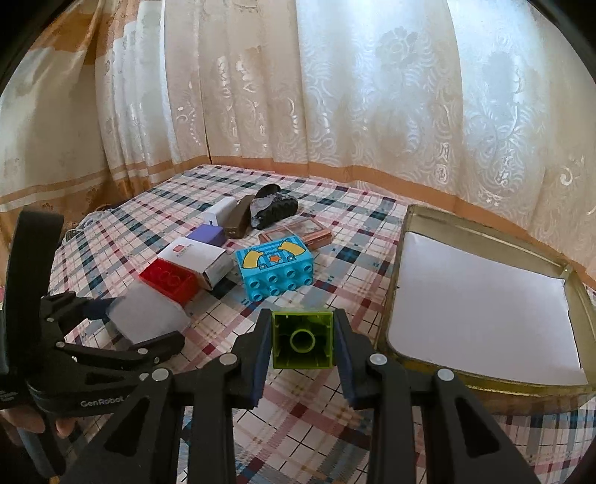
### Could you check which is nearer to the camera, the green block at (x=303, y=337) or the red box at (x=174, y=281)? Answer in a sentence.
Between the green block at (x=303, y=337) and the red box at (x=174, y=281), the one that comes first in depth is the green block.

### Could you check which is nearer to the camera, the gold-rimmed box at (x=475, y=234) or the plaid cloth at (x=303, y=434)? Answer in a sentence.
Between the gold-rimmed box at (x=475, y=234) and the plaid cloth at (x=303, y=434), the one that comes first in depth is the plaid cloth.

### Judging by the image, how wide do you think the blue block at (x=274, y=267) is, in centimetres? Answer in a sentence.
The real-world width of the blue block at (x=274, y=267) is close to 6.2 cm.

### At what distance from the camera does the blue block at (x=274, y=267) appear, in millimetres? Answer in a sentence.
The camera is separated from the blue block at (x=274, y=267) by 189 mm.

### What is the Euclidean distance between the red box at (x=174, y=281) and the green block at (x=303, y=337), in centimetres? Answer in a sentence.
The real-world distance between the red box at (x=174, y=281) and the green block at (x=303, y=337) is approximately 14.2 cm.

